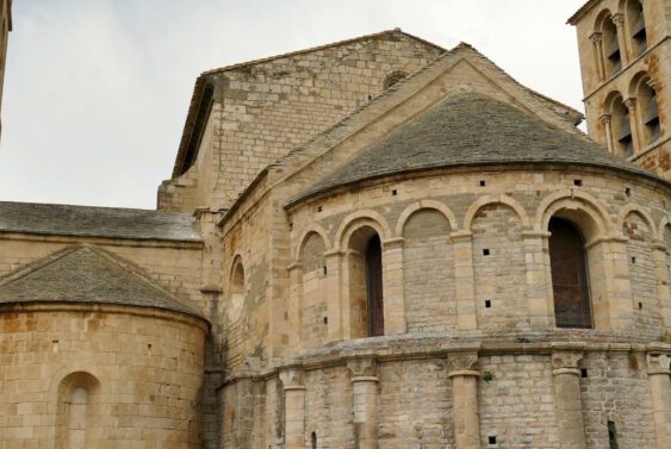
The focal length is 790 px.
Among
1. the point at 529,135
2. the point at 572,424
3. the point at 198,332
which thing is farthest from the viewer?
the point at 198,332

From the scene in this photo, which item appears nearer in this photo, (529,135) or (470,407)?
(470,407)

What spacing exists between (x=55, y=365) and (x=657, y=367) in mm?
11865

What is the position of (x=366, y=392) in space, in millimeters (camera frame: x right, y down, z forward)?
(552, 3009, 14190)

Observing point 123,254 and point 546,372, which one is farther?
point 123,254

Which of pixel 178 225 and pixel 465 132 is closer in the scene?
pixel 465 132

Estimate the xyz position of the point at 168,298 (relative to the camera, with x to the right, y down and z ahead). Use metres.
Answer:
(-3.98, 1.77, 18.82)

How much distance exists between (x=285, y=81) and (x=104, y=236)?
650 cm

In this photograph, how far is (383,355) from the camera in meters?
14.2

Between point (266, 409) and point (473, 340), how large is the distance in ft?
16.3

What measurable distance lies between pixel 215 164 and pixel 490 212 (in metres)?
8.79

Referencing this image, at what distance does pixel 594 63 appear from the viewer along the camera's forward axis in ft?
122

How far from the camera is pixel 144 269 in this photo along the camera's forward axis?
67.0 ft

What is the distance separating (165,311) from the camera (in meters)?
17.8

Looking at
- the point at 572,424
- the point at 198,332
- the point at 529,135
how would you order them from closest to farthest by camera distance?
1. the point at 572,424
2. the point at 529,135
3. the point at 198,332

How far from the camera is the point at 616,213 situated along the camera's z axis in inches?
603

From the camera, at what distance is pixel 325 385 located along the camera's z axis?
14.9 metres

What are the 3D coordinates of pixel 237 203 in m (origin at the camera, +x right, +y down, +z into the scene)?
(-2.40, -0.52, 19.42)

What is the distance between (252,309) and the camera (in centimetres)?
1803

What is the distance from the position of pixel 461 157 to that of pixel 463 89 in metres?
4.40

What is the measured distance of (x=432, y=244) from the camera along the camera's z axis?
1489cm

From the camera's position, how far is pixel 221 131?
21.2 meters

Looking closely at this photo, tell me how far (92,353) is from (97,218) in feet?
18.3
